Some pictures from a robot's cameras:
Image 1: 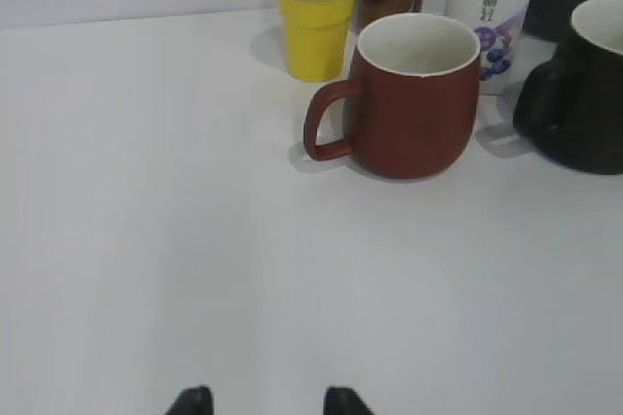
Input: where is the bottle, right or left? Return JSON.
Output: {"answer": "right"}
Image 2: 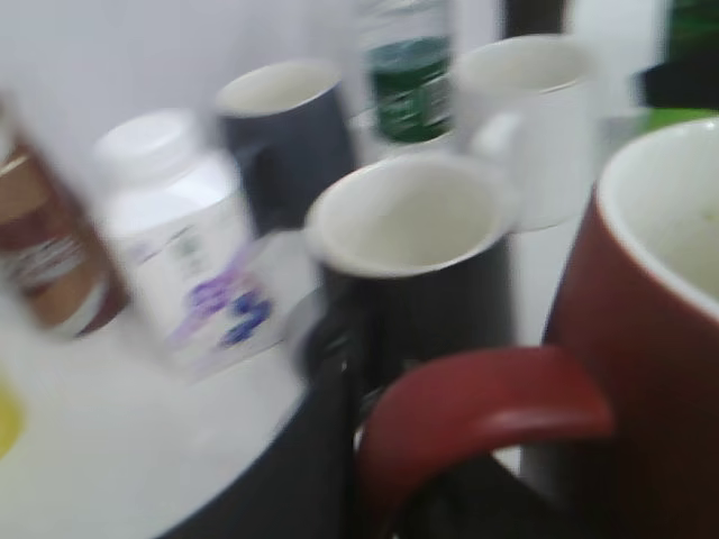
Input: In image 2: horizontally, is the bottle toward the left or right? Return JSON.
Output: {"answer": "left"}
